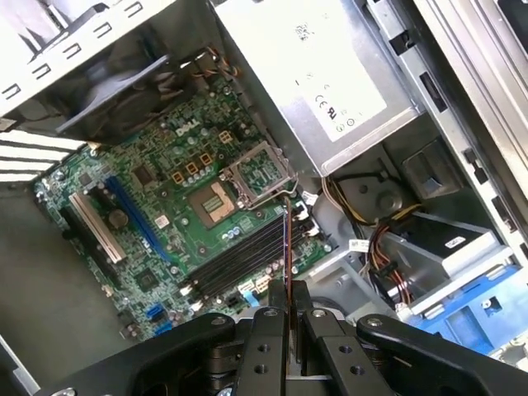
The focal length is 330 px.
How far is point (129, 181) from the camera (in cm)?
35.5
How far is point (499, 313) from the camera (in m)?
0.21
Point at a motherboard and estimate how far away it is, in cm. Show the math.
Location: (171, 214)
Endpoints: (95, 274), (281, 155)
Span in the image = √((281 - 95)² + (274 - 155)²) = 221 px
Real span ≈ 24.6 cm
Distance = focal length × real span / span in the image = 330 × 24.6 / 221 = 36.7 cm
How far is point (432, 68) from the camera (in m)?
0.20
